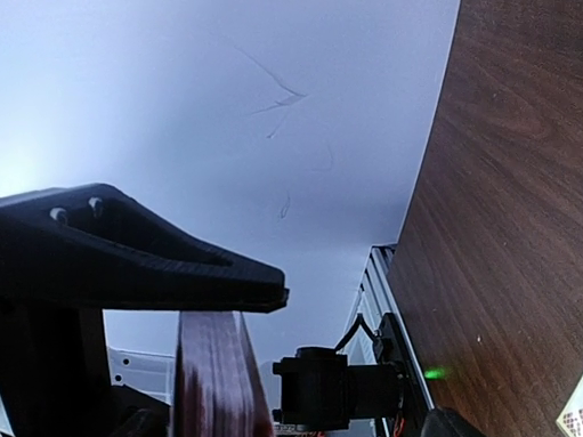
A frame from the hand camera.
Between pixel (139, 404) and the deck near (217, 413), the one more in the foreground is the deck near (217, 413).
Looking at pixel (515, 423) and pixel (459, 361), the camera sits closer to pixel (515, 423).
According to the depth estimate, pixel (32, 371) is 0.091 m from the camera.
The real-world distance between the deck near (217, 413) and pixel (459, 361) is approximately 0.313 m.
